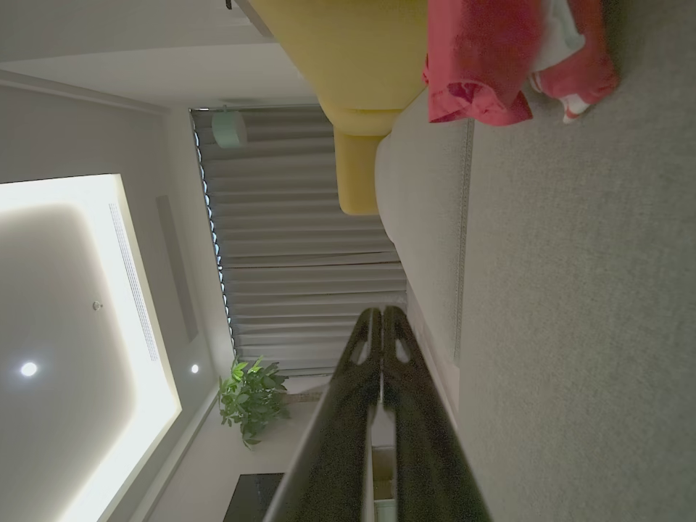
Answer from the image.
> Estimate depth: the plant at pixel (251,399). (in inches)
131.6 in.
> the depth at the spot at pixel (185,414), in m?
3.600 m.
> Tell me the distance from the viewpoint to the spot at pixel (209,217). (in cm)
378.5 cm.
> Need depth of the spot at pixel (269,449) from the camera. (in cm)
315.9 cm.
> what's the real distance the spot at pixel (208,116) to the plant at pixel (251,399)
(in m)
2.686 m.
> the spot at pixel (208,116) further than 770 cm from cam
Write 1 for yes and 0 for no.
0
